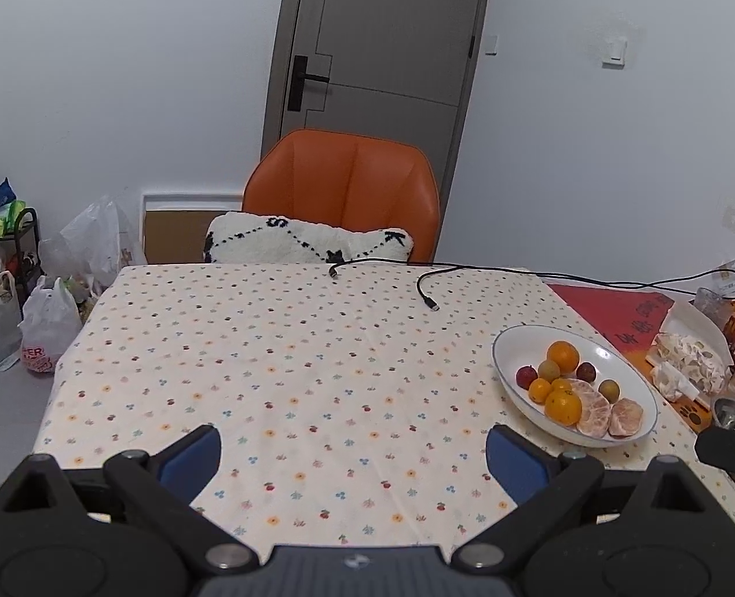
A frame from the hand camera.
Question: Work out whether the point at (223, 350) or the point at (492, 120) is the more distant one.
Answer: point at (492, 120)

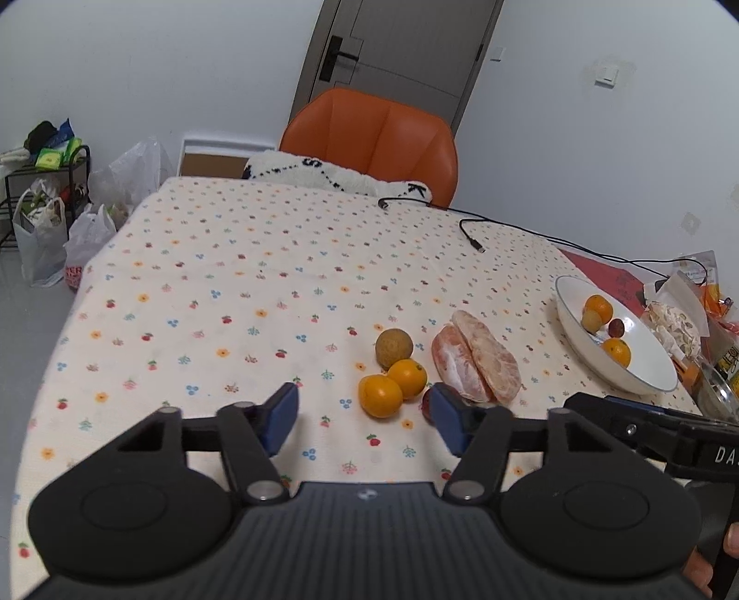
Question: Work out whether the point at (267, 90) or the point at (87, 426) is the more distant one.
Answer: point at (267, 90)

